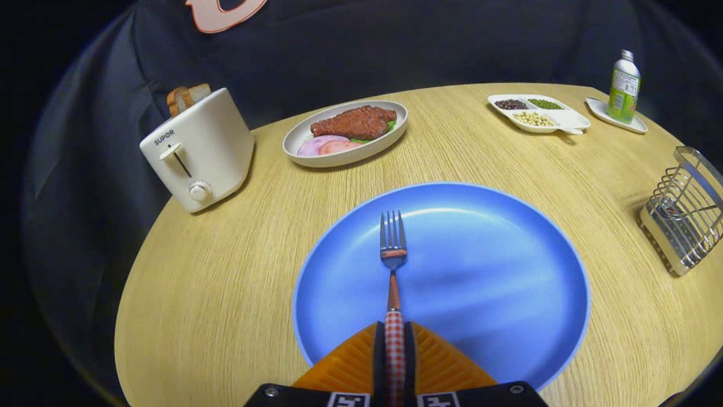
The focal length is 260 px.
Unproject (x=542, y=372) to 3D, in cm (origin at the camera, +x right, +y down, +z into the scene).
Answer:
(10.0, 11.0, 8.7)

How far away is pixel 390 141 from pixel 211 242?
0.271m

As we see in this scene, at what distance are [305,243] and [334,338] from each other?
11.2 centimetres

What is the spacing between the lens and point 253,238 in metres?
0.267

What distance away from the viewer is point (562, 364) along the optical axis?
0.080 m

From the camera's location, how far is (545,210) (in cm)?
19.3

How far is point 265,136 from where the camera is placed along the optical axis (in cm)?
51.4

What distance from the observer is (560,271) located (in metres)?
0.135

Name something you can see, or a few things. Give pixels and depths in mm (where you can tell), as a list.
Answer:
- divided white tray (539, 114): 304 mm
- wire cutlery holder (687, 211)
- wooden table (217, 291): 220 mm
- small white saucer (636, 125)
- fork (392, 274): 176 mm
- green-labelled bottle (624, 87)

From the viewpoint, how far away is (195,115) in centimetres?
26.8

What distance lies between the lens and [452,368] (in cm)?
8.1

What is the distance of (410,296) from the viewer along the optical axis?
0.165 m

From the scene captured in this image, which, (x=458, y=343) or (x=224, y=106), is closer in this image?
(x=458, y=343)

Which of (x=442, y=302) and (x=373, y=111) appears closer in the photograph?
(x=442, y=302)

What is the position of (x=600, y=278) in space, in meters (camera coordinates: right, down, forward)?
(0.183, 0.063, 0.125)

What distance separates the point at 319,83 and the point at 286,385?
2.233 ft

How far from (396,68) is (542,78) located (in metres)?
0.433

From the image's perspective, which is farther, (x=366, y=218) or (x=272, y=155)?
(x=272, y=155)
